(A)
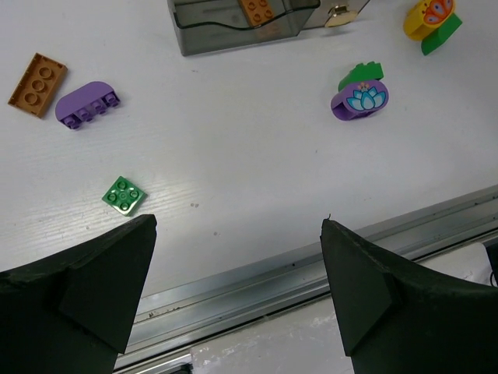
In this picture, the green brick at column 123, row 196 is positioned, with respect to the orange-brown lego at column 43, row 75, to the right.
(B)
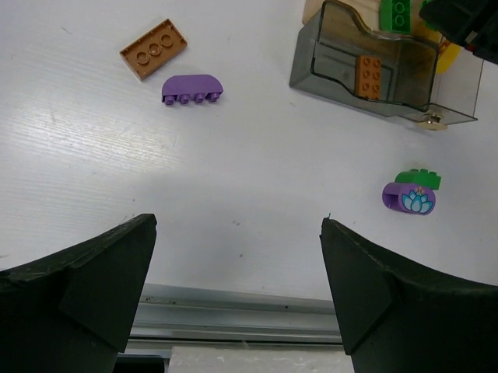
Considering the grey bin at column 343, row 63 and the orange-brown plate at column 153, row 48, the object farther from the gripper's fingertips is the grey bin.
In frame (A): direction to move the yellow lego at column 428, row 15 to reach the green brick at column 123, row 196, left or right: left
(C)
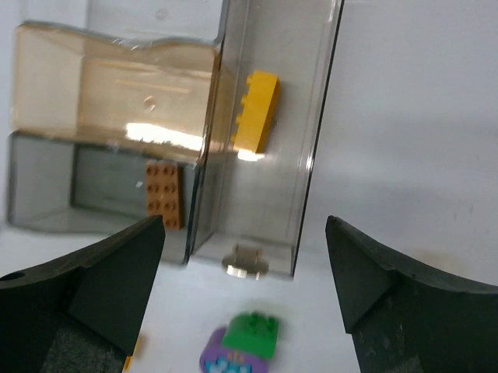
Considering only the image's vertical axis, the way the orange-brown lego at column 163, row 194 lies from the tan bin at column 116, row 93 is down.
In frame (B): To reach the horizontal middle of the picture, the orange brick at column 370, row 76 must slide left.
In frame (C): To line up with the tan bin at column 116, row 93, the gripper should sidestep left.
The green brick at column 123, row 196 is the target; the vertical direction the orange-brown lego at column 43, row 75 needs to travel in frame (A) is down.
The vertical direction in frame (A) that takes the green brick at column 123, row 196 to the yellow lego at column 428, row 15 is up.
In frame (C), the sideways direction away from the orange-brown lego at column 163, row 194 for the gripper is right.
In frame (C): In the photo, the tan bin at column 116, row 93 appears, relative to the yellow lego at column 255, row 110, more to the left.
